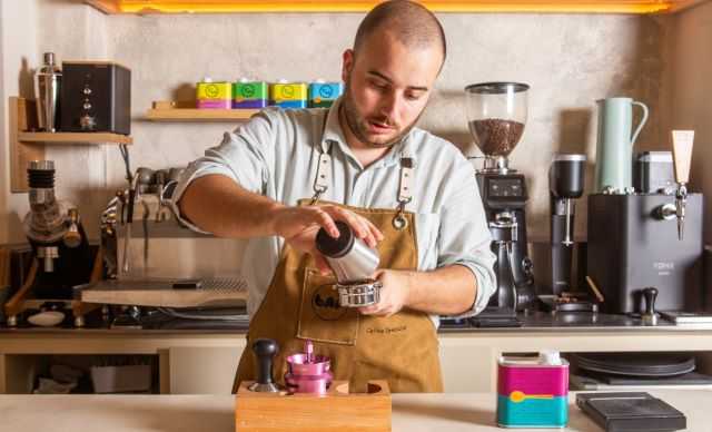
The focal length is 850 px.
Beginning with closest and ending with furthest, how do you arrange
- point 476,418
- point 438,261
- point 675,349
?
1. point 476,418
2. point 438,261
3. point 675,349

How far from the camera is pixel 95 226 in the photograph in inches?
121

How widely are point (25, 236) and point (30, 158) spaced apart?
0.27 metres

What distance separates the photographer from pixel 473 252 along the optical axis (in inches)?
75.0

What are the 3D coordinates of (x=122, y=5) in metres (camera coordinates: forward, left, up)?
(2.98, 0.82, 0.74)

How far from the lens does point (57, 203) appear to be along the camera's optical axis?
2746 millimetres

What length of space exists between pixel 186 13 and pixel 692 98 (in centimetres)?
184

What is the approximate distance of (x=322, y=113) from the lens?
1.99 metres

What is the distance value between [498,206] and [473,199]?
82 centimetres

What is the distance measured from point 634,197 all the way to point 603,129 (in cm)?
36

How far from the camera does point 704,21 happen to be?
115 inches

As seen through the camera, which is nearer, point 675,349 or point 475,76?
point 675,349

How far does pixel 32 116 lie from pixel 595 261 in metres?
1.99

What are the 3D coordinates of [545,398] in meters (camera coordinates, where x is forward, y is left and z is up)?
(1.39, -0.31, -0.30)

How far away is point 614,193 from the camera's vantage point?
284cm

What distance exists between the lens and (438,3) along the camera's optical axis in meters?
3.03

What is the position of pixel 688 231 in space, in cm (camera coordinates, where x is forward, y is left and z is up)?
(271, -106, -5)

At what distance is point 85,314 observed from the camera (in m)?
2.63

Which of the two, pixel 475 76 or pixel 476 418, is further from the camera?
pixel 475 76

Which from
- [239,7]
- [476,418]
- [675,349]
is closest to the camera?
[476,418]

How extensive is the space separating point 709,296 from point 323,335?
1.52 m

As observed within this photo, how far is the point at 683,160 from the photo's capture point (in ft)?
8.74
